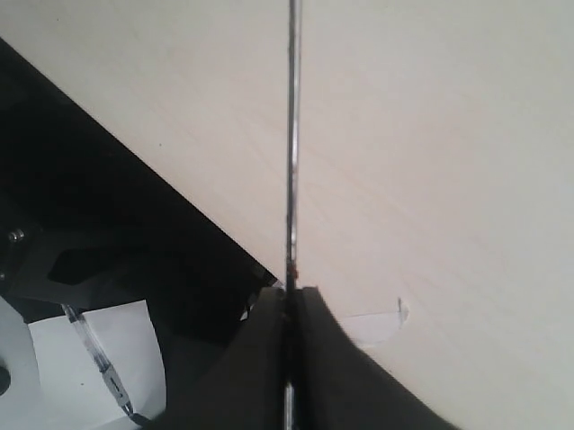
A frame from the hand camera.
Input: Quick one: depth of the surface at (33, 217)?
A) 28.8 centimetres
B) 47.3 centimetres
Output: A)
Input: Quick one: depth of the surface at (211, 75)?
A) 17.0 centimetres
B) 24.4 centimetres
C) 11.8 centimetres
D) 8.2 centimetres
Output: B)
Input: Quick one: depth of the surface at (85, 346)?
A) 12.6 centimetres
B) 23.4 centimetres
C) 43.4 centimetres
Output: C)
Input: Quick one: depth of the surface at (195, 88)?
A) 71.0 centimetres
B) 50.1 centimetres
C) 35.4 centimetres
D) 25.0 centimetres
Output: D)
